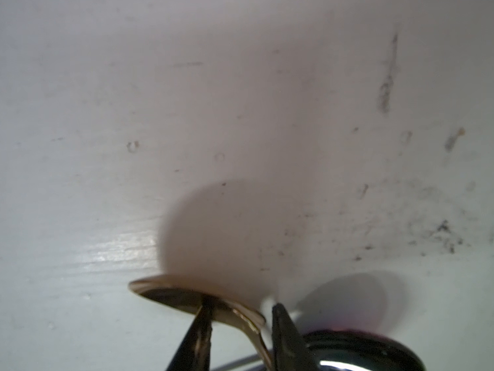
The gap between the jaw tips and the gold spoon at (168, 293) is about 3.1 centimeters.
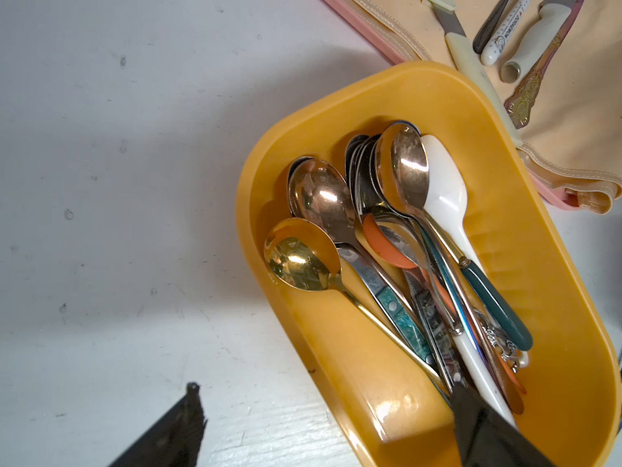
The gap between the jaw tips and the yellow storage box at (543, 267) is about 16.9 centimeters.
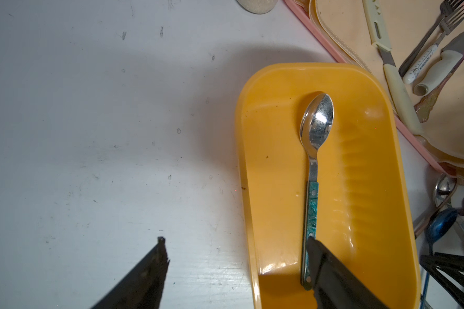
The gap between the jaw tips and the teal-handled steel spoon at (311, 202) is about 14.5 centimeters.
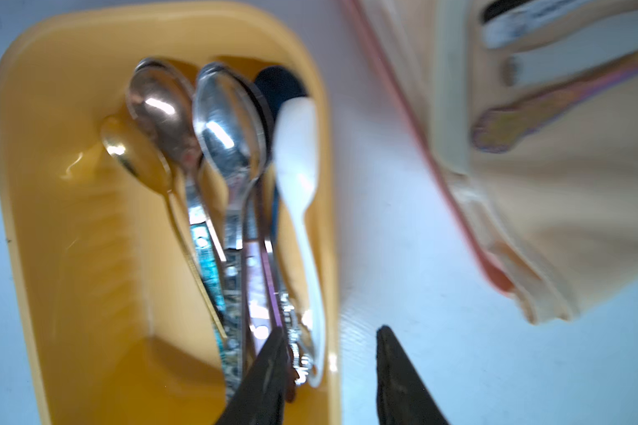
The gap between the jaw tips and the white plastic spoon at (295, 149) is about 8.1 centimeters.
